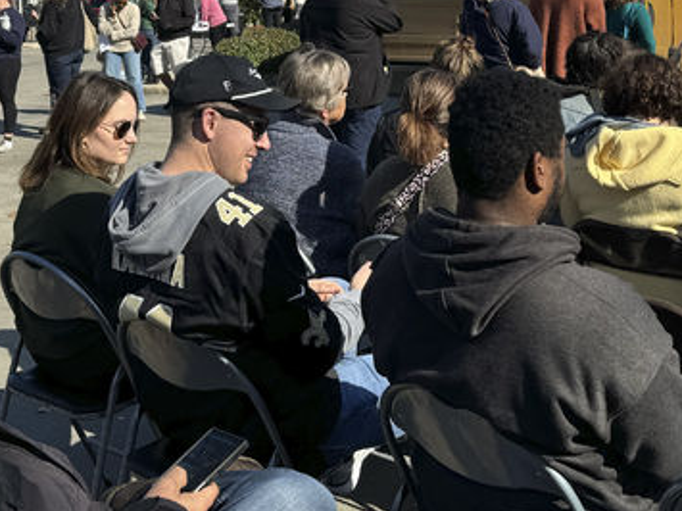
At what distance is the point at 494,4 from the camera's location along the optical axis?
25.4ft

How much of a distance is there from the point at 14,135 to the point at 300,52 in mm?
8695

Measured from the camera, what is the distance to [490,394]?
2247 mm

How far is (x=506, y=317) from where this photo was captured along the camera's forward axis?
2.24 metres

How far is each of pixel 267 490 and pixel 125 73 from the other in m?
12.3

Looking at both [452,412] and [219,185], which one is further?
[219,185]

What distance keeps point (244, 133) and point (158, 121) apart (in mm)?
10871

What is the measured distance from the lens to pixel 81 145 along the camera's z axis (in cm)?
398

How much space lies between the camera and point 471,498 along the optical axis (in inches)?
94.6

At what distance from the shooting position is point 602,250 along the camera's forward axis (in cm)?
384

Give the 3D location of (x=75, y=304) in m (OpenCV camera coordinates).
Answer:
(-0.80, 0.15, 3.47)

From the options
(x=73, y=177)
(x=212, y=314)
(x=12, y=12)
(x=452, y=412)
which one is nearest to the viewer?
(x=452, y=412)

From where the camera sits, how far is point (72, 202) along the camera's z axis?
3823 mm

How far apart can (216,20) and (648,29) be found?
42.8 ft

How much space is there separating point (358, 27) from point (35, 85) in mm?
12472

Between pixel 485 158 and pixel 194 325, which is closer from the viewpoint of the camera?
pixel 485 158

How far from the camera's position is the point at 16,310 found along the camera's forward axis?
12.2 ft

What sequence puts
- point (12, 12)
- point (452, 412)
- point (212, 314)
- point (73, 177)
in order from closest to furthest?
point (452, 412), point (212, 314), point (73, 177), point (12, 12)

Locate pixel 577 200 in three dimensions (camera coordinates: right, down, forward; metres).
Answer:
(0.82, -0.19, 3.97)

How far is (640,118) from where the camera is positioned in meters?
4.15

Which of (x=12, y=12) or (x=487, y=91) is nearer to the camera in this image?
(x=487, y=91)

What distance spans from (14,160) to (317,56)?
7085 mm

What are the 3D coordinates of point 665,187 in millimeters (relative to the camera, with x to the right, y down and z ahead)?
(1082, -228, 3799)
